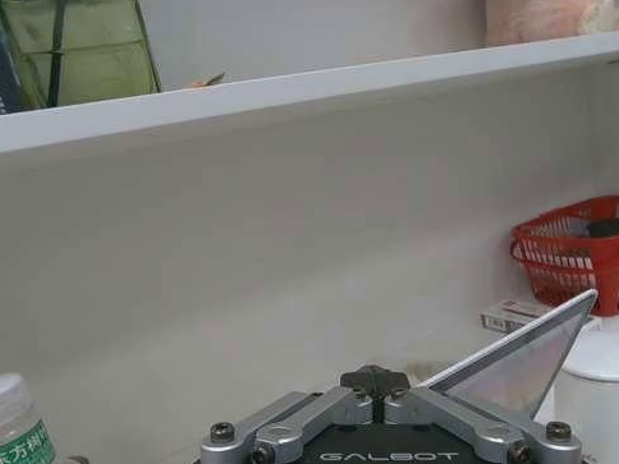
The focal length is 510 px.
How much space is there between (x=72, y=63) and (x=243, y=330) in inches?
12.45

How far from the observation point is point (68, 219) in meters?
0.491

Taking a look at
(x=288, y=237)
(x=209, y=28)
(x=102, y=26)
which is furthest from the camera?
(x=288, y=237)

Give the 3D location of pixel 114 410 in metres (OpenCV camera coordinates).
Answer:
(-0.198, 0.183, 0.517)

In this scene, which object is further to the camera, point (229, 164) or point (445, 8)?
point (445, 8)

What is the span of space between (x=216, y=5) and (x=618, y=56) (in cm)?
46.8

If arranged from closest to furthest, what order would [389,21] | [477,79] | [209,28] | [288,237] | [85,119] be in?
[85,119], [477,79], [209,28], [288,237], [389,21]

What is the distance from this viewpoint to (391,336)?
664 millimetres

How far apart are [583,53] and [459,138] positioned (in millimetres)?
252

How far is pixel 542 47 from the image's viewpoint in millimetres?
422

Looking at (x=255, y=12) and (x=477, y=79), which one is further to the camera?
(x=255, y=12)

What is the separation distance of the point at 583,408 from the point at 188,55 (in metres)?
0.483

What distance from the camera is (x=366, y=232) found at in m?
0.635

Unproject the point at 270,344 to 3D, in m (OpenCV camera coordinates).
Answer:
(-0.045, 0.132, 0.588)

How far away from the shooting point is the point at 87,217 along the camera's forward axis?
1.632ft

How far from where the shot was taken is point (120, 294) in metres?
0.514

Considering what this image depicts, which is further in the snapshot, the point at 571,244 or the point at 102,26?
the point at 571,244

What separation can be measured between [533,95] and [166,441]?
0.688 m

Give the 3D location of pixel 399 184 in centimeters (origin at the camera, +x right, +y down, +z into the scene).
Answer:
(11.7, -6.1, 65.1)

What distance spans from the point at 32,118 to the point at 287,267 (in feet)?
1.176

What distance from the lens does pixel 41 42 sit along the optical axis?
1.206 feet

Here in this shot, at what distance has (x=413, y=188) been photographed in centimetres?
66.2

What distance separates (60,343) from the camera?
49.3 centimetres
